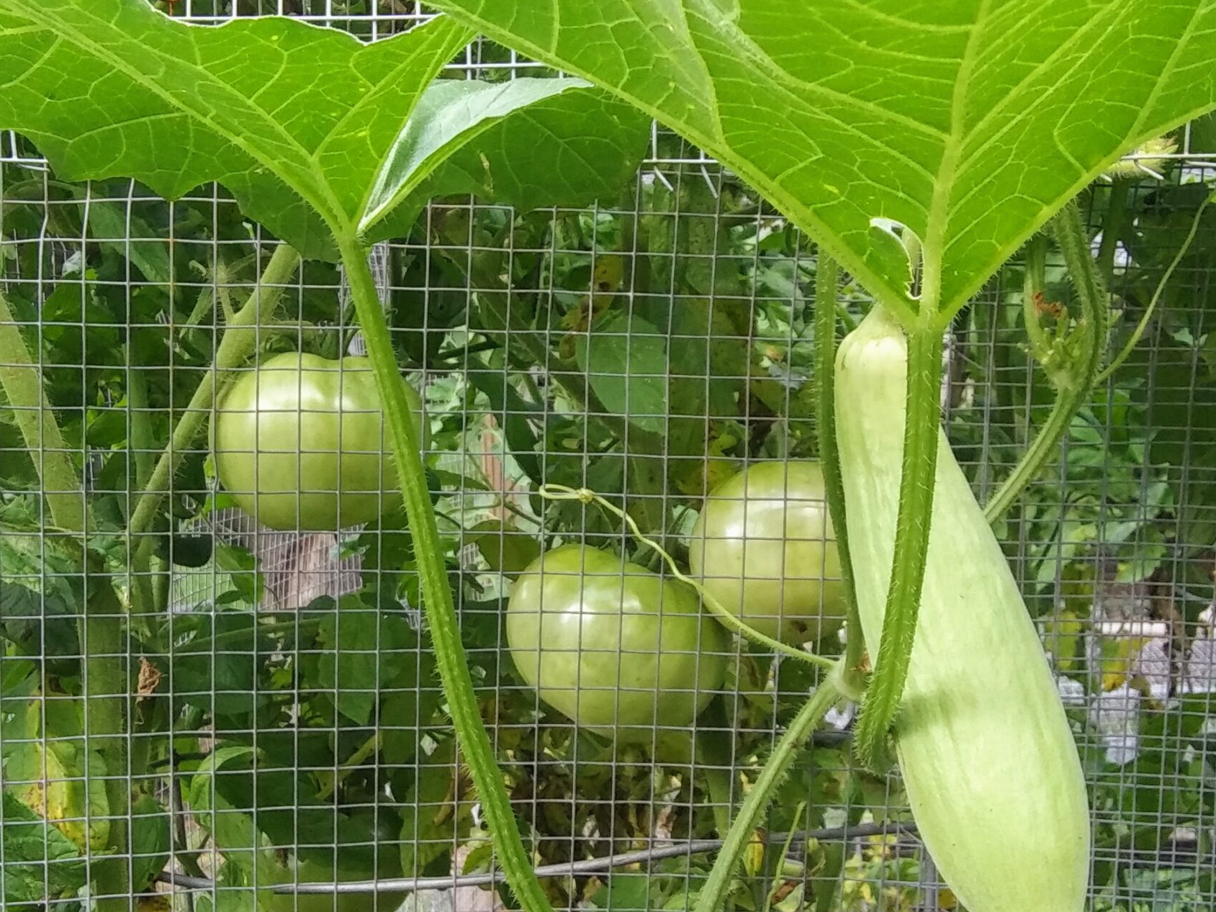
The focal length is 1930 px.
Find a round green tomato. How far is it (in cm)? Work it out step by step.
Position in the image: (613, 643)
Opposite edges: (512, 589), (713, 694)
Apparent size = sqrt((713 - 512)**2 + (694 - 589)**2) = 227 px
True size ~ 8.4 cm
Depth = focal length * true size / apparent size = 1930 * 8.4 / 227 = 71.4 cm
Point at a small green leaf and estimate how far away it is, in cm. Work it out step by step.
Position in the image: (628, 368)
Opposite edges: (604, 319), (657, 433)
Apparent size = sqrt((657 - 604)**2 + (433 - 319)**2) = 126 px
True size ~ 4.7 cm
Depth = focal length * true size / apparent size = 1930 * 4.7 / 126 = 72.0 cm
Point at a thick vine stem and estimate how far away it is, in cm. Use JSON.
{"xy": [456, 651], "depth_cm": 57.8}
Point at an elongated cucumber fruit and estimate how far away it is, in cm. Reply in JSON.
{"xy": [967, 685], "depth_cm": 53.0}
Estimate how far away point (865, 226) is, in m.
0.487
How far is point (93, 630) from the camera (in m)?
0.752
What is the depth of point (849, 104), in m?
0.449
